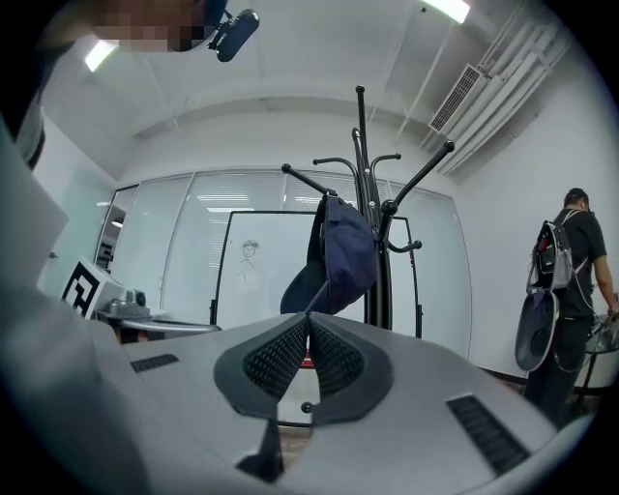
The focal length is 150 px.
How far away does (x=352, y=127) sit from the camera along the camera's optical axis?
148.7 centimetres

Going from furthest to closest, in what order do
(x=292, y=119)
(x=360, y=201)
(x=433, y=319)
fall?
1. (x=292, y=119)
2. (x=433, y=319)
3. (x=360, y=201)

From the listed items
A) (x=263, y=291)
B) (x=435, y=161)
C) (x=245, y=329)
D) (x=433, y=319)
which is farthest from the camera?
(x=433, y=319)

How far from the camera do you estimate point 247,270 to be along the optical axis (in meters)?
0.768

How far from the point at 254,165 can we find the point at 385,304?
5.063 ft

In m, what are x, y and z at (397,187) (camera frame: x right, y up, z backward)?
(0.915, 0.593, -1.321)

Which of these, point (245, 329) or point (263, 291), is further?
point (263, 291)

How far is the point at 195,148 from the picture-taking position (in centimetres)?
135.1

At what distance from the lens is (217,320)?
0.700 metres

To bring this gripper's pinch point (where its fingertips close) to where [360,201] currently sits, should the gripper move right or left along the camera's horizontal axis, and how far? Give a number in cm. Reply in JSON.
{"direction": "right", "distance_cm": 11.7}

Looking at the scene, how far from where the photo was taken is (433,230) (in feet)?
4.006

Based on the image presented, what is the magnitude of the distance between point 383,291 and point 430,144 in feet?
7.733

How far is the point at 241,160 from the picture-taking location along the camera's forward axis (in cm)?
131.3

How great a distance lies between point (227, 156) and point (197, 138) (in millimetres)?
742

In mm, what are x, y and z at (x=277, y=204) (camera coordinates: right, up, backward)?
(-280, 344, -1219)

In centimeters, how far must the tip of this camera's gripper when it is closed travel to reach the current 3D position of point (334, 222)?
12.7

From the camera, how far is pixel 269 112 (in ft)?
4.958

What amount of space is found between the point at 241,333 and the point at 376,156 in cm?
185.0

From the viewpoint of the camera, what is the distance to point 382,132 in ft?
4.888

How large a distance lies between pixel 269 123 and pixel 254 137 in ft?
1.015

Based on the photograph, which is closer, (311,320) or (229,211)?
(311,320)

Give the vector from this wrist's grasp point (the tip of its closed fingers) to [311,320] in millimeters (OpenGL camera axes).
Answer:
(9, -5, 4)

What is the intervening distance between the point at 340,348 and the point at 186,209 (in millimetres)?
1706

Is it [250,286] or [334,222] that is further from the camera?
[250,286]

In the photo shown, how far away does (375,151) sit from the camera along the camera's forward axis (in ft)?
4.627

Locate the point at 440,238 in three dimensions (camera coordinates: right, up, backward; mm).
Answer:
(1344, 61, -1202)

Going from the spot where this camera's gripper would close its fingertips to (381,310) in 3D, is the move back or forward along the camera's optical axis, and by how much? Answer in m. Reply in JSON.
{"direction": "forward", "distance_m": 0.111}
